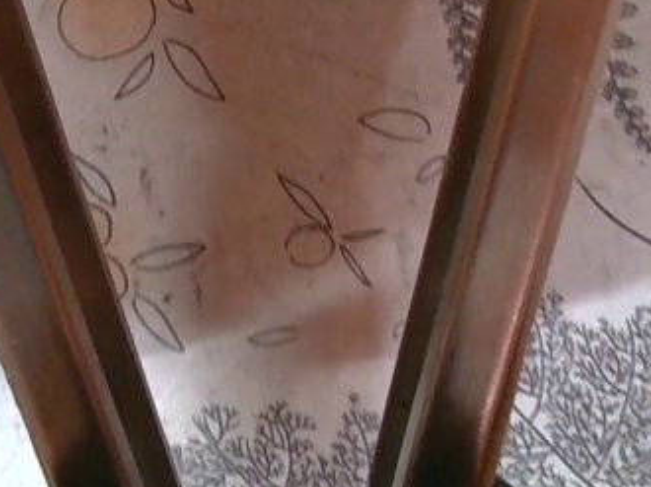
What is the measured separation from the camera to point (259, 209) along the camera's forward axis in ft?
0.353

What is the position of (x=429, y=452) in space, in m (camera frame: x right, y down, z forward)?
(0.010, 0.019, 0.072)

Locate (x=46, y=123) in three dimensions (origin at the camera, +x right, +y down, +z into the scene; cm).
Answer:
(-3.5, -1.5, 9.4)

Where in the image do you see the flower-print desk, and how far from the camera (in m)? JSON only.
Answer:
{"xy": [277, 164], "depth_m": 0.106}

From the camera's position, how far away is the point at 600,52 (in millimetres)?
63

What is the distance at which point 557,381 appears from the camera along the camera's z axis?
0.123m

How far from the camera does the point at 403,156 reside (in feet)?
0.353

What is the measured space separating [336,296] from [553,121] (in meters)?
0.055

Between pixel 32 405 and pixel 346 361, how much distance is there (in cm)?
5.7

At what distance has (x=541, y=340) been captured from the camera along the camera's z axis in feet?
0.393

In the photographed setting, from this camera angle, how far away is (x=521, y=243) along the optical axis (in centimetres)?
6.7

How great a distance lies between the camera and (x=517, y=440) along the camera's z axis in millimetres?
125

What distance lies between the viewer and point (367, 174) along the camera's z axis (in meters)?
0.108

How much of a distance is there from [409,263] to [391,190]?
1.1 centimetres

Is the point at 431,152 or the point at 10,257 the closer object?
the point at 10,257

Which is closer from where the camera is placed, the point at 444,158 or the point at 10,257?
the point at 10,257
